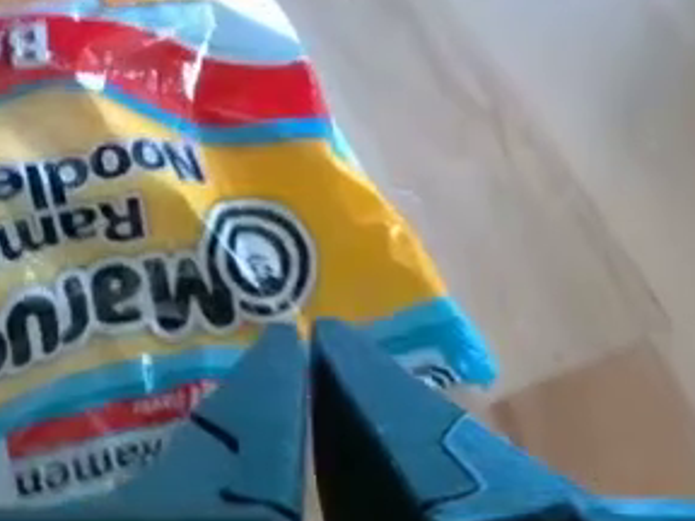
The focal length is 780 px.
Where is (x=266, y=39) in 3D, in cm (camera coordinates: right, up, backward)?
(-1.4, 3.9, -13.5)

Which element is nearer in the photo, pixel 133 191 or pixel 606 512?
pixel 606 512

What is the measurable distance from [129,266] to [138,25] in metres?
0.043

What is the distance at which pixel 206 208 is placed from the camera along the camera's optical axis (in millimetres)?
119

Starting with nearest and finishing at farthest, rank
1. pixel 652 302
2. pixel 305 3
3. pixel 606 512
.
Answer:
1. pixel 606 512
2. pixel 652 302
3. pixel 305 3

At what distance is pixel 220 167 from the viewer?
0.404ft

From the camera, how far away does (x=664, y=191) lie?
180 mm

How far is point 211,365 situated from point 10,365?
1.13 inches

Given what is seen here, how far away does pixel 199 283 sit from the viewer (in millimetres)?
115

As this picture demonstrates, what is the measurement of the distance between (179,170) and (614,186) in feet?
0.337

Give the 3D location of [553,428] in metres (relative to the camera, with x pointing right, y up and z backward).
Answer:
(0.037, -0.031, -0.154)

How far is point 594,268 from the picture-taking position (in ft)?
0.558

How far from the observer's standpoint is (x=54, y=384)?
0.108m

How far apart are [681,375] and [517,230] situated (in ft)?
0.135

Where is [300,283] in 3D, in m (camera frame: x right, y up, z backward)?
(-0.008, -0.003, -0.121)

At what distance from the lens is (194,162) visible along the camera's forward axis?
0.121 meters

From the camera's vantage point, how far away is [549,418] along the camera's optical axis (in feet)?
0.509

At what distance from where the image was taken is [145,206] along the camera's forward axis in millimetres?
115

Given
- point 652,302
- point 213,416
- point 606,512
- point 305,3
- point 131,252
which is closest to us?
point 606,512

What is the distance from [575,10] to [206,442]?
0.167 m

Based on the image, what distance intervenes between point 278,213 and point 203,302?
0.019m

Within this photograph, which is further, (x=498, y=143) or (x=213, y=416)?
(x=498, y=143)

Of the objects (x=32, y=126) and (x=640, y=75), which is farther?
(x=640, y=75)
